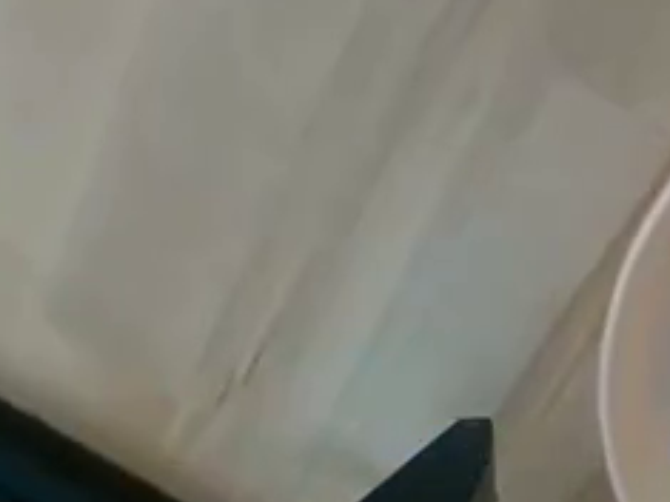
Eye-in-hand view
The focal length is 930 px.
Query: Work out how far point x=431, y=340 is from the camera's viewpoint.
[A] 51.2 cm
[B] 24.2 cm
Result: [B]
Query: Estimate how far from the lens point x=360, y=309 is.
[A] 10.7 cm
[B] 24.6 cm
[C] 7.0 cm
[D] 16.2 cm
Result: [B]
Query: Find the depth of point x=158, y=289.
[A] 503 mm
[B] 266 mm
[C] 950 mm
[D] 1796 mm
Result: [B]
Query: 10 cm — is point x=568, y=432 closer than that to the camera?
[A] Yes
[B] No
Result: [B]
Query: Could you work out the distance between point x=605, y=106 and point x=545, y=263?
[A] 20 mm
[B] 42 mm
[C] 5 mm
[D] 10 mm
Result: [B]
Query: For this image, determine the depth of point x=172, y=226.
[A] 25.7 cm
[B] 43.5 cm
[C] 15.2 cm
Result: [A]
